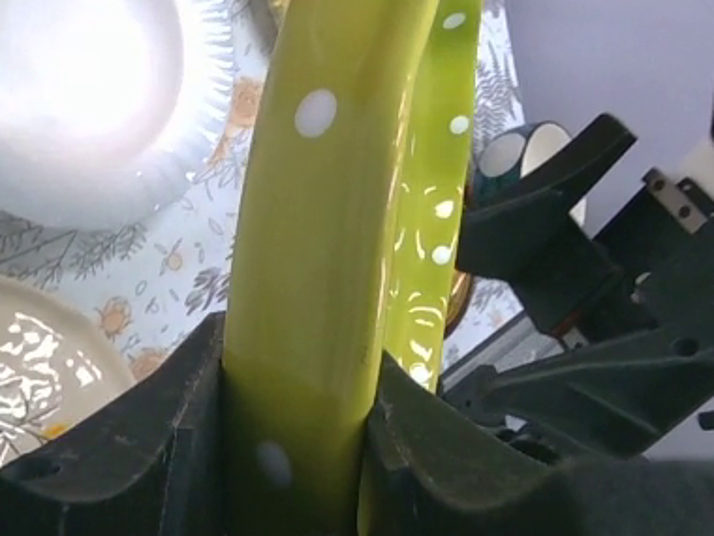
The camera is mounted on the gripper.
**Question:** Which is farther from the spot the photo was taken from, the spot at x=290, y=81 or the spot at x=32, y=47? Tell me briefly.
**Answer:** I'd go with the spot at x=32, y=47.

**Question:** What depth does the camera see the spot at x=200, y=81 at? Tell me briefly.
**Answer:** The spot at x=200, y=81 sits about 37.8cm away.

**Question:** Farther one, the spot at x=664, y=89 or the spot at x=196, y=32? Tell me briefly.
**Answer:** The spot at x=664, y=89 is more distant.

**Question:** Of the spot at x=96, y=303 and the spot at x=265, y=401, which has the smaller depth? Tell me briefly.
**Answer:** The spot at x=265, y=401 is in front.

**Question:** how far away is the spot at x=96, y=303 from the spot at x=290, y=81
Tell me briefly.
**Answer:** Approximately 29.7cm.

